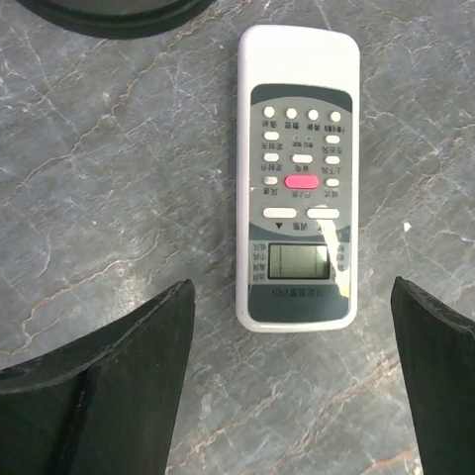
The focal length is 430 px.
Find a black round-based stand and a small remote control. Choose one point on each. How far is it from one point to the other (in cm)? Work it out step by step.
Black round-based stand: at (90, 22), depth ≈ 17.1 cm
Small remote control: at (297, 61), depth ≈ 18.3 cm
Difference across the image ≈ 8.5 cm
Depth difference = 18.3 − 17.1 = 1.2 cm
Distance = √(difference across the image² + depth difference²) = √(8.5² + 1.2²) = 8.6 cm
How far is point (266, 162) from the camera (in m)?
0.181
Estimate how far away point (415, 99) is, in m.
0.211
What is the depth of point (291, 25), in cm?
19.8
